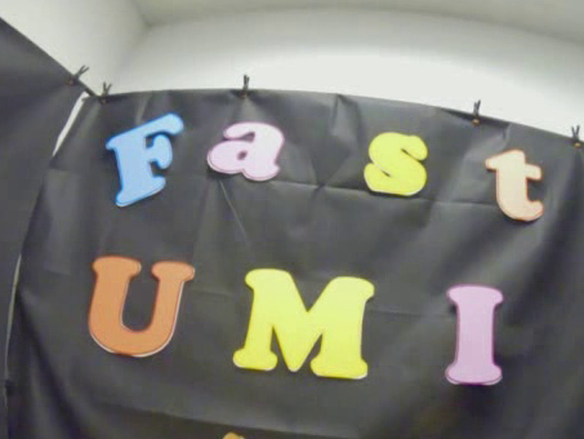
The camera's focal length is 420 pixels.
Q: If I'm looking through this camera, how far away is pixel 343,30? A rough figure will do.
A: 1.84 m.
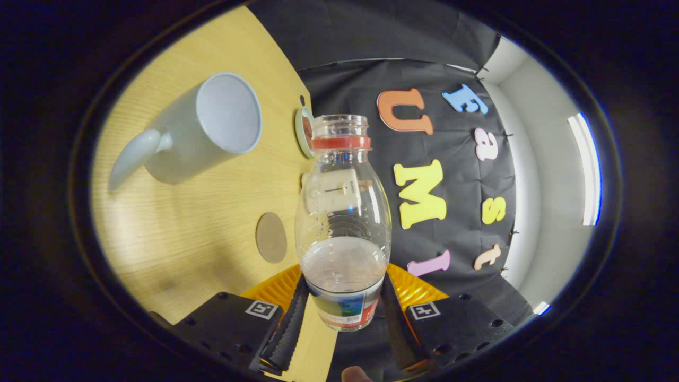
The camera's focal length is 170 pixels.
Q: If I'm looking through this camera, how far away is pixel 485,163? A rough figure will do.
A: 0.86 m.
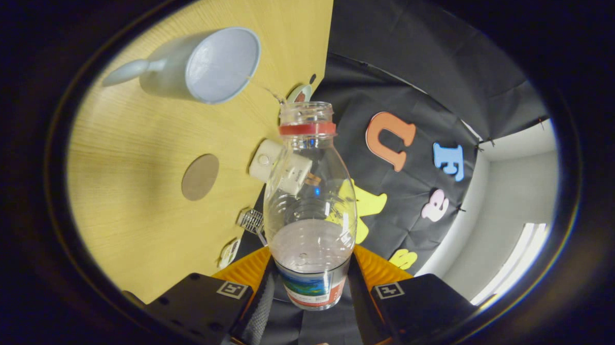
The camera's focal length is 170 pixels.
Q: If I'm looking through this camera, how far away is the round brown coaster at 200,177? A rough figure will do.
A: 0.33 m.
